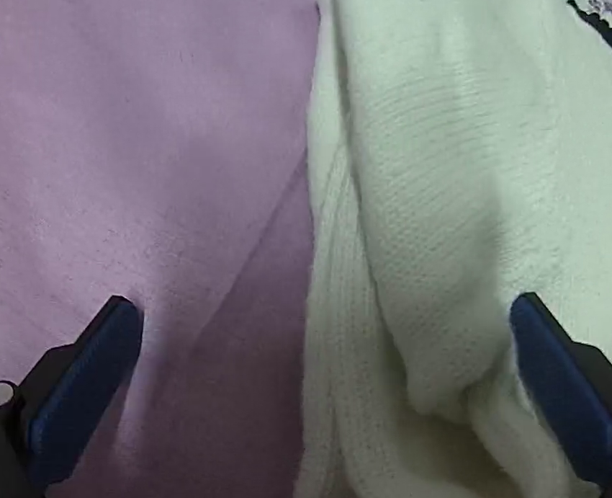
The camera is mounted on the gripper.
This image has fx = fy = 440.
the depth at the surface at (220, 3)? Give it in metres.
0.172 m
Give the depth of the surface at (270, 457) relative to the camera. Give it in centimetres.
10.7 cm
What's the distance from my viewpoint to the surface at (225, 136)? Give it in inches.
5.8 in
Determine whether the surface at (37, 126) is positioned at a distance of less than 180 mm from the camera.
yes
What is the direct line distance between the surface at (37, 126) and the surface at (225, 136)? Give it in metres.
0.070 m
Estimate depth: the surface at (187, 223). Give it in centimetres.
13.1 cm
